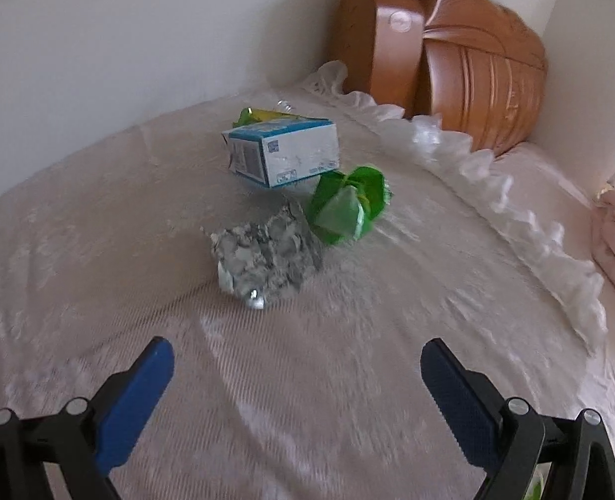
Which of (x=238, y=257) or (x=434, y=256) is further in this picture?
(x=434, y=256)

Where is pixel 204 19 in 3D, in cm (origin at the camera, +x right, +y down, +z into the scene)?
(-13.3, -30.8, 30.4)

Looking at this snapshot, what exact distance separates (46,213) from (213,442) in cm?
28.6

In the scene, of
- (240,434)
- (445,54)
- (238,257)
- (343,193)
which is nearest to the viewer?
(240,434)

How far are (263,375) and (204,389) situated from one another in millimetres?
39

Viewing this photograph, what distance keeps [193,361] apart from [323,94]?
42.1cm

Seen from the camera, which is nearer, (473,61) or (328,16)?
(328,16)

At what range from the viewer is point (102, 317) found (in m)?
0.185

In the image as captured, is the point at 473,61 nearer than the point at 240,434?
No

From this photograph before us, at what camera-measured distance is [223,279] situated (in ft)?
0.690

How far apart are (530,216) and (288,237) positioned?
29.6cm

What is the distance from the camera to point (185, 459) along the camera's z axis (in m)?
0.141

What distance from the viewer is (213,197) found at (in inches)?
10.66

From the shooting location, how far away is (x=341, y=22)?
38.3cm

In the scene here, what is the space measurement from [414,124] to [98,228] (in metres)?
0.342

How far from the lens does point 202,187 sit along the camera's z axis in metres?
0.277

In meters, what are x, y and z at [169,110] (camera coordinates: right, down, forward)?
(-0.194, -0.201, 0.371)

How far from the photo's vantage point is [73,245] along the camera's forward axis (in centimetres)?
21.9

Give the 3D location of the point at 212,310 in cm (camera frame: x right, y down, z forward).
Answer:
(-6.6, 4.2, 20.3)

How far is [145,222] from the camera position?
9.63 inches

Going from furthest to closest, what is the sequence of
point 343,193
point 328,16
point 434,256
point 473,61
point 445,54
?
point 473,61 > point 445,54 > point 328,16 > point 434,256 > point 343,193

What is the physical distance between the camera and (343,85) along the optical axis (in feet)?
1.474

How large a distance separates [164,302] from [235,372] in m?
0.073
